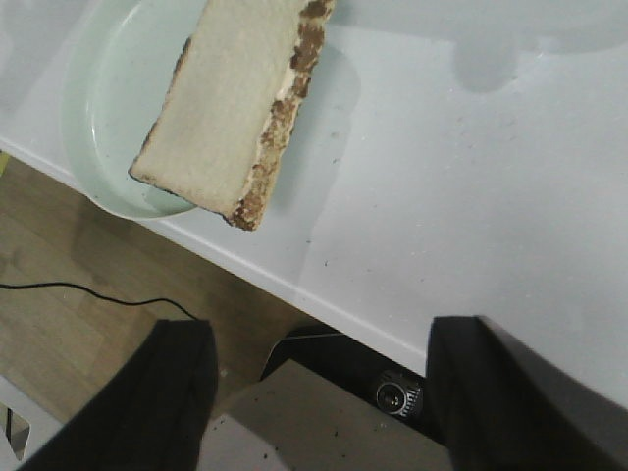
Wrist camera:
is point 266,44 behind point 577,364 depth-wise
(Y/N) Y
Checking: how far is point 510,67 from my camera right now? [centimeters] 23.5 centimetres
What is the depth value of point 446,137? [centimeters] 24.1 centimetres
